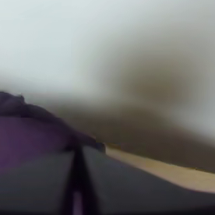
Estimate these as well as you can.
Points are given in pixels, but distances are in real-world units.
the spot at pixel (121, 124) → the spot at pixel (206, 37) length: 382mm
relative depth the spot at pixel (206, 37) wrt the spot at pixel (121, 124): -257mm
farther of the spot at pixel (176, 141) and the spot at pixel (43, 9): the spot at pixel (176, 141)
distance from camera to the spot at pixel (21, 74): 774mm
